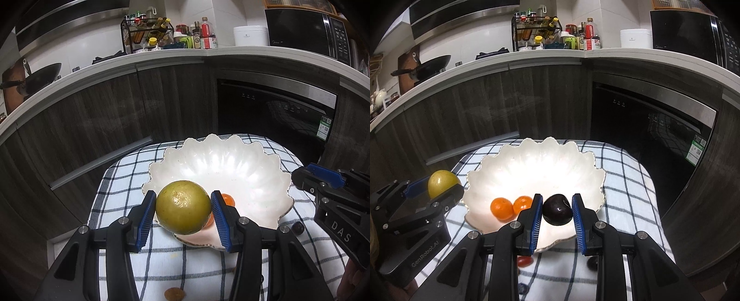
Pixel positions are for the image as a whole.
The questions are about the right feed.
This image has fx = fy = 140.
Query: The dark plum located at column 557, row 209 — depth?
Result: 10.7 cm, roughly.
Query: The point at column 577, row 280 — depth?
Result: 15.9 cm, roughly.
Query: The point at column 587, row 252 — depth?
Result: 6.1 cm, roughly.
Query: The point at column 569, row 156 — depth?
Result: 34.7 cm, roughly.
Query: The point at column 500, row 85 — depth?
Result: 53.7 cm, roughly.
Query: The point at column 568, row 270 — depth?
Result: 17.6 cm, roughly.
